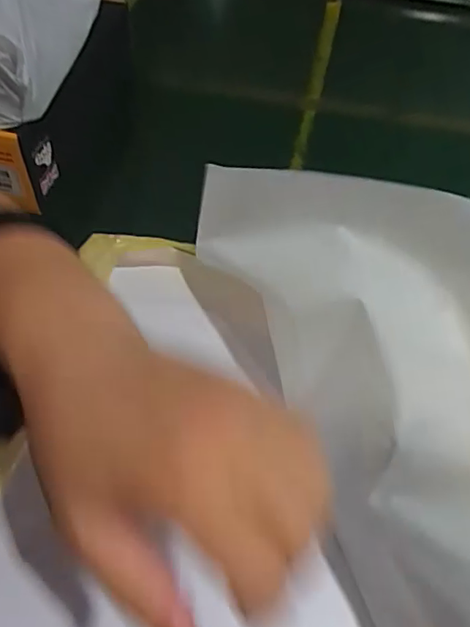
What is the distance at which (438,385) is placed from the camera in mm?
287

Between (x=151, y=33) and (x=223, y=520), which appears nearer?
(x=223, y=520)

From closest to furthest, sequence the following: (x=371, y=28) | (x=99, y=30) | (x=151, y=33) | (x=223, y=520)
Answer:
(x=223, y=520), (x=99, y=30), (x=371, y=28), (x=151, y=33)

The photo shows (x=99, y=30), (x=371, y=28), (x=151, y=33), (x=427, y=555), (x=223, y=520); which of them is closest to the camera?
(x=223, y=520)

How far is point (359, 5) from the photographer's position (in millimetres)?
1007

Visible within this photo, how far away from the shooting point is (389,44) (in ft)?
3.403

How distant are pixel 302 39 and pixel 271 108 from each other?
0.461 metres

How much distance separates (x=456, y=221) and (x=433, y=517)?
0.147 metres

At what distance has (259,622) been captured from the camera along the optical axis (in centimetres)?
17.9

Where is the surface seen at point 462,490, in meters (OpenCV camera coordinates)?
(0.108, 0.084, 0.272)

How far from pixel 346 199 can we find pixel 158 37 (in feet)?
3.391

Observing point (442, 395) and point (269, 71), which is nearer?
point (442, 395)

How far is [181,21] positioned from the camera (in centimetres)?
114.8

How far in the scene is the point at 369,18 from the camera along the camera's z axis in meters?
1.024

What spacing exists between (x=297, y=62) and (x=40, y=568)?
3.786 feet

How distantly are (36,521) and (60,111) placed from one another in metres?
0.636

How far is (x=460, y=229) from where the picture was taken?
28.7 centimetres

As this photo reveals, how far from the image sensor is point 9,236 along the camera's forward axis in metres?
0.249

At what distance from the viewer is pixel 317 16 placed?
1092mm

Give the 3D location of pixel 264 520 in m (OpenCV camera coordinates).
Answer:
(0.009, 0.062, 0.169)

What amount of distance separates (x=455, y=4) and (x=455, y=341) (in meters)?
0.955

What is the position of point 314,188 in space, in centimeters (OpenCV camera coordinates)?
(5.2, -8.2, 36.4)

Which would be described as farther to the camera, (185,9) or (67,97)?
(185,9)
